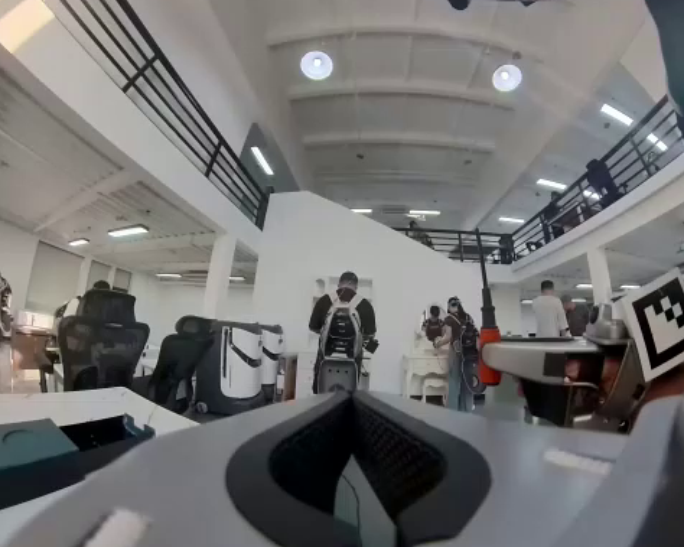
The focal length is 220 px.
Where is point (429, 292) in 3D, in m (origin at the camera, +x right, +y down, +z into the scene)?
(1.461, 0.307, 3.475)

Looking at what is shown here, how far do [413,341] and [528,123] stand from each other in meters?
5.733

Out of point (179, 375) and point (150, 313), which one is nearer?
point (179, 375)

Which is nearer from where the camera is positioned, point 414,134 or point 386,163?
point 414,134

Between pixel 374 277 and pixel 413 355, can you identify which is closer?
pixel 413 355

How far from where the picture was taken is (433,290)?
11.438 ft

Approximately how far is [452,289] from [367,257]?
1.584 m

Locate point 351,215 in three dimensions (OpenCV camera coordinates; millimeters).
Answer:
(168, -1068, 3957)

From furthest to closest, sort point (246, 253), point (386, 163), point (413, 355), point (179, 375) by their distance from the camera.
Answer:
point (386, 163) > point (246, 253) > point (413, 355) > point (179, 375)

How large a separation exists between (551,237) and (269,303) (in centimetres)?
630.1

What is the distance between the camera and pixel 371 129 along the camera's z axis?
202.53 inches

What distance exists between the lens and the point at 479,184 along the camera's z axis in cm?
634.1

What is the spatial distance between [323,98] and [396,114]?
1.780 meters

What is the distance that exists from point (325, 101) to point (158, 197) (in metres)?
4.251

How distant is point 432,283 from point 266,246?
3052 mm

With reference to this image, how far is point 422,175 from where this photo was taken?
21.014ft

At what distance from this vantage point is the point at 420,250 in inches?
145.05

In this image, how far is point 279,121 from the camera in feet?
14.259

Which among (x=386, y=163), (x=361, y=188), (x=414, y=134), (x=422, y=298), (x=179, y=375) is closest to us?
(x=179, y=375)

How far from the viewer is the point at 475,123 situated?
443.5 cm

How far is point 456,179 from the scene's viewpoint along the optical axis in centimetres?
631.0

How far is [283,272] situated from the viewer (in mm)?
3747

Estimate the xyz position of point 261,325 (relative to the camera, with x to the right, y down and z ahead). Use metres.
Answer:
(-1.120, 0.717, 2.898)
